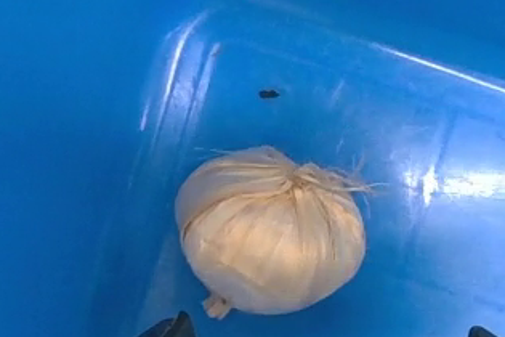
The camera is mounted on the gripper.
| the garlic bulb width across | 4.6 centimeters |
